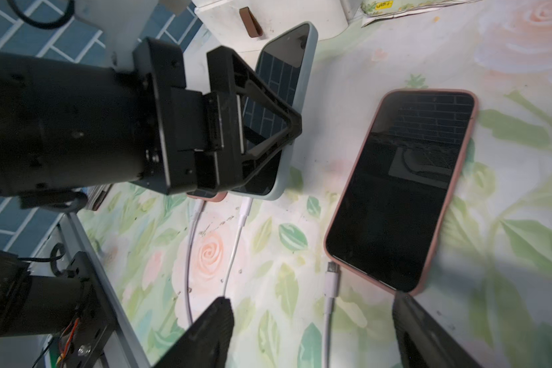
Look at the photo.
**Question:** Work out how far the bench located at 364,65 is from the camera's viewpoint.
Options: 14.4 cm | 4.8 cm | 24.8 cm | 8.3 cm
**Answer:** 24.8 cm

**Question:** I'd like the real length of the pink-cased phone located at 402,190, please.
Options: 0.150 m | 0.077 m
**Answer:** 0.150 m

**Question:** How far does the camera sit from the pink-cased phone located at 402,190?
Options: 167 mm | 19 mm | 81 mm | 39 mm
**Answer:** 167 mm

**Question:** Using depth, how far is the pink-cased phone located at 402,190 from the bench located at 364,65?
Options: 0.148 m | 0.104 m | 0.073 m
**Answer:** 0.148 m

